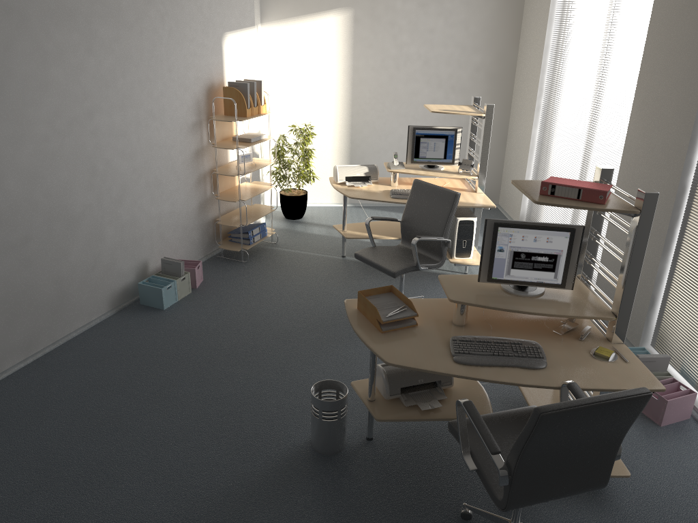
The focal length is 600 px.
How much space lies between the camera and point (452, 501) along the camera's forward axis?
10.3ft

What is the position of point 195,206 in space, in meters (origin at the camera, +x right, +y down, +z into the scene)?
(-1.45, -0.52, 5.69)

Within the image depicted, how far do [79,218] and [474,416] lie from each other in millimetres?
3275

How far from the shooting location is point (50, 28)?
3926 millimetres

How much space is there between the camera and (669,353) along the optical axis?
4260 millimetres

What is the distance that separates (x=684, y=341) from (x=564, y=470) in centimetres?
219

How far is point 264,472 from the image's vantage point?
129 inches

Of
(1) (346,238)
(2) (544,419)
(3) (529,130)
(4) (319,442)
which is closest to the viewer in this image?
(2) (544,419)

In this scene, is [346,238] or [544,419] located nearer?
[544,419]

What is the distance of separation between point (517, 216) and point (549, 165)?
3.01ft

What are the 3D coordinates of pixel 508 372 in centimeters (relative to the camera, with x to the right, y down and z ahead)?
(78, 54, 293)

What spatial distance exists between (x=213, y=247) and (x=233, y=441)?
2.92m

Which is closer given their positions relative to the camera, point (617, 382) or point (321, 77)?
point (617, 382)

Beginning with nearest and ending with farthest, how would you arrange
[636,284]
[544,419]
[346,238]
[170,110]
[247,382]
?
[544,419] < [636,284] < [247,382] < [170,110] < [346,238]

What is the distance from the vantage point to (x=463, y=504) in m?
3.01

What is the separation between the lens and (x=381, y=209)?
7606 millimetres

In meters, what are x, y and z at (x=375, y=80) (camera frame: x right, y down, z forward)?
(0.31, -2.14, 7.13)

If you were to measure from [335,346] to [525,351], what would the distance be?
5.78 ft

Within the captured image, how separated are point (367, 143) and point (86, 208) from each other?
12.5ft

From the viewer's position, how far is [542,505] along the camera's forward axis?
3.12 meters

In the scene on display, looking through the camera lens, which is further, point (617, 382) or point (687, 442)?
point (687, 442)

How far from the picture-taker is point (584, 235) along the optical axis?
3.53 meters

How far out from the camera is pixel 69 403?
3.80m
